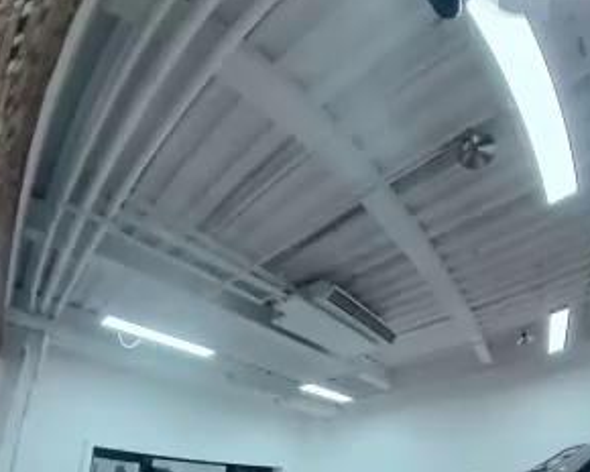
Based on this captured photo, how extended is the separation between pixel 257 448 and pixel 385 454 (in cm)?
204.9

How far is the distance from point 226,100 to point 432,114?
119.4 centimetres

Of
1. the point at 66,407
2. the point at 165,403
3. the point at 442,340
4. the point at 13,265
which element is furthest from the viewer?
the point at 442,340

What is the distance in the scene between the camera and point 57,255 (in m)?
1.881

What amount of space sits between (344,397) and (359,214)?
11.303 feet

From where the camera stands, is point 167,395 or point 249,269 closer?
point 249,269

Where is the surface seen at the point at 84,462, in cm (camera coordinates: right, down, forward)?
(-231.3, 248.5, 224.9)

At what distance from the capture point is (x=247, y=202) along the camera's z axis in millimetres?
2348

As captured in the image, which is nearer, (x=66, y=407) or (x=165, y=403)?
(x=66, y=407)

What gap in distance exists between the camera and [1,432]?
1.797 metres

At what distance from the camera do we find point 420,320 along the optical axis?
3831 millimetres

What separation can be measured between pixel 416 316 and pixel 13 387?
4.917 m

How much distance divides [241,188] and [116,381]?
2.947m

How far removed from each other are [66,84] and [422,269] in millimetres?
2953

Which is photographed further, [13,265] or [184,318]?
[184,318]

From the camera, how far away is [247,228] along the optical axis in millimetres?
2566

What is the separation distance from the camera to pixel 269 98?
1609 mm

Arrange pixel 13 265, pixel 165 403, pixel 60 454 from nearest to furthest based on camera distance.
pixel 13 265 → pixel 60 454 → pixel 165 403

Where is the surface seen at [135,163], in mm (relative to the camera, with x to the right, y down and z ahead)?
(-796, -424, 1528)

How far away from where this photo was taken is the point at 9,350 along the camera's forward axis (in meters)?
2.376

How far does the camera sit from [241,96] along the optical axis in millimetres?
1809

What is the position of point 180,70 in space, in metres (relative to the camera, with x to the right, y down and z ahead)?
(-0.481, -0.814, 1.419)

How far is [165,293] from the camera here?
2.949 m
